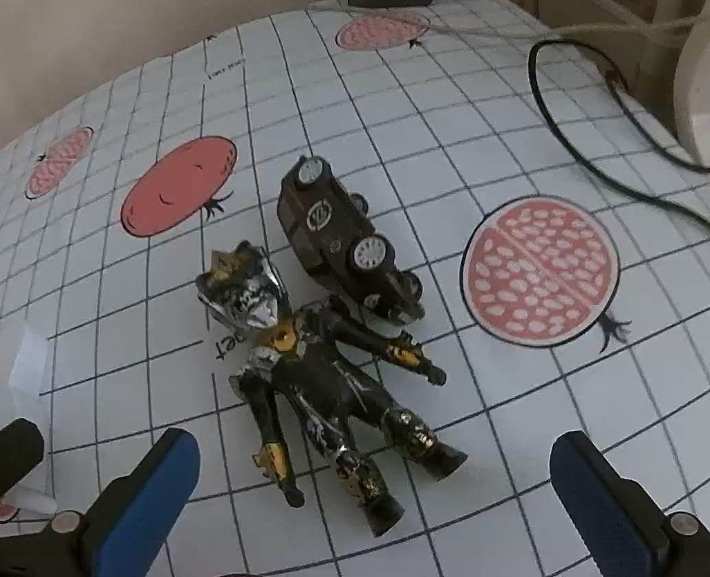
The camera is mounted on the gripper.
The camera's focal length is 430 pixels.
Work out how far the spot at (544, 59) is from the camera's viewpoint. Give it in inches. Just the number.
9.0
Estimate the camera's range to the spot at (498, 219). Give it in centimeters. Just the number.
16.7
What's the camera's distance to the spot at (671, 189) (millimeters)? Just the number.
165
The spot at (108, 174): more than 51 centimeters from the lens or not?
no
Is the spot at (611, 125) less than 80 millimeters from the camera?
no
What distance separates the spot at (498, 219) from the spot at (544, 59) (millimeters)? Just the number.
150
